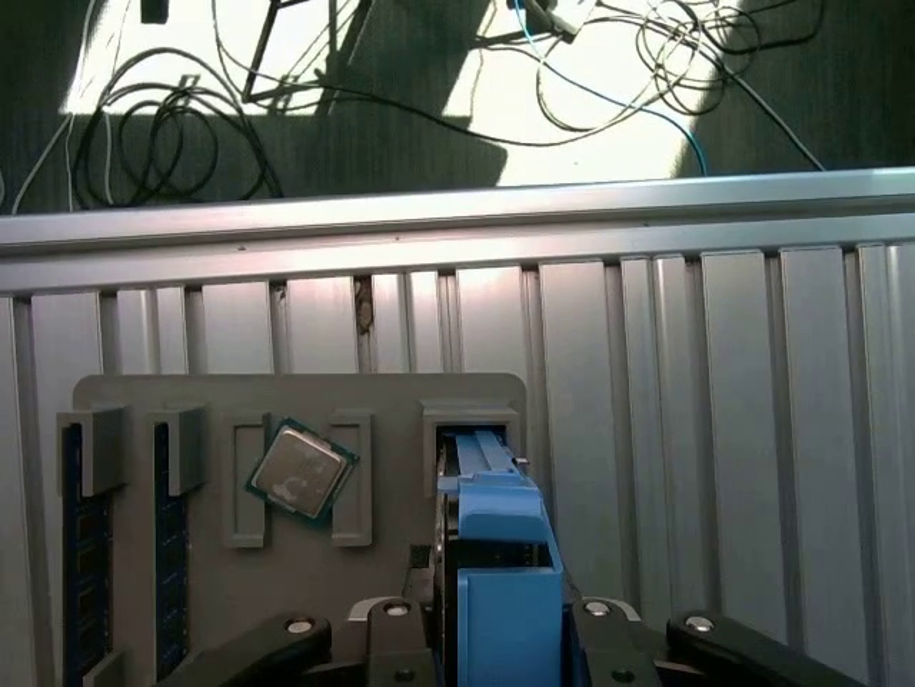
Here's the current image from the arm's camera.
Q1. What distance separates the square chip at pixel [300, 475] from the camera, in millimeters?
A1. 246

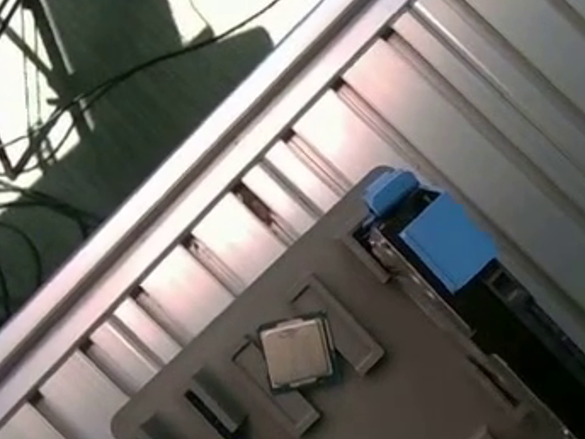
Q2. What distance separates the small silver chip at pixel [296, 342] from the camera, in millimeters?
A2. 350

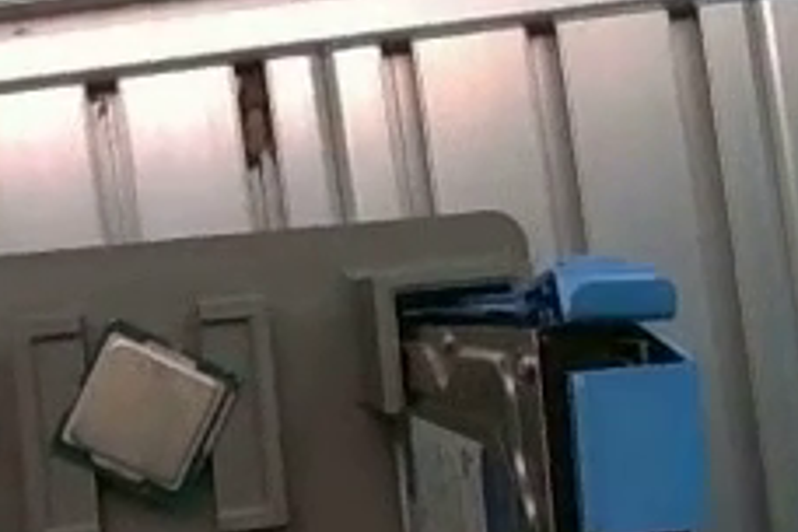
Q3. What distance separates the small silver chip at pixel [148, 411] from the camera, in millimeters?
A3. 350

